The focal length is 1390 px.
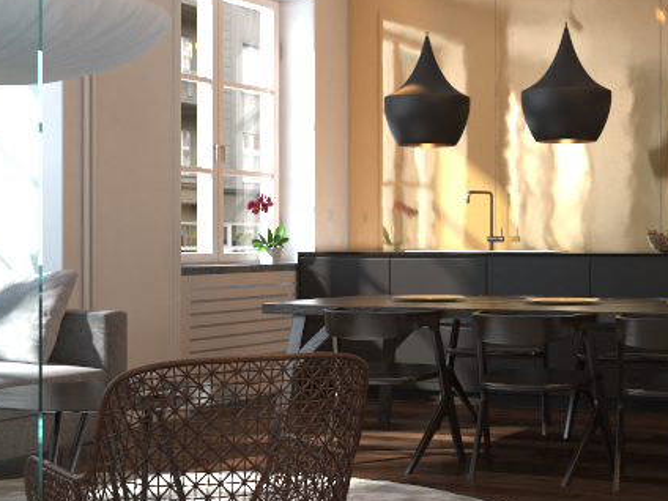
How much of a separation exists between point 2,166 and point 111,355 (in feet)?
12.7

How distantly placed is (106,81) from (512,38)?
9.24 feet

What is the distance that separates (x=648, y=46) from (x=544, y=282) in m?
1.63

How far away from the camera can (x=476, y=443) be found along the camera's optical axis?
5.72 meters

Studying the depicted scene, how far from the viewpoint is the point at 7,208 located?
7.93ft

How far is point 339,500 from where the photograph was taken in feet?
11.1

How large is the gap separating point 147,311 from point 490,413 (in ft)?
6.39

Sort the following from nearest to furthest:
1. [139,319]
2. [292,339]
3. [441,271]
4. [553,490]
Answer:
[553,490]
[292,339]
[139,319]
[441,271]

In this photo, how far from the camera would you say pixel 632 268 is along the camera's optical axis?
7.62 meters

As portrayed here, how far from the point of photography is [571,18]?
851 cm

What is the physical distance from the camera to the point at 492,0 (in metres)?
8.77

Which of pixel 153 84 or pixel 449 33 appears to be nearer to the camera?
pixel 153 84

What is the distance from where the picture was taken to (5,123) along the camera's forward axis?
7.93ft

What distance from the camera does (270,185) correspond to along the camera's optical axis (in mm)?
18087

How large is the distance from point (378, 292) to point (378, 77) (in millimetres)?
1590

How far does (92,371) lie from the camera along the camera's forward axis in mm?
6133

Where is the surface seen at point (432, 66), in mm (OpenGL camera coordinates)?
(464, 862, -6521)

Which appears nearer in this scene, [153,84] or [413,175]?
[153,84]

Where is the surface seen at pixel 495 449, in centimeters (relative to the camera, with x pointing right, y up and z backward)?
(74, -92, -638)

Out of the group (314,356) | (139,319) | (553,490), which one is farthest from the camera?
(139,319)

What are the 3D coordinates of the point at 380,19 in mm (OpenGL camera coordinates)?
(309, 1519, -9159)

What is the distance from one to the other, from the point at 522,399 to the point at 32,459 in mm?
5838
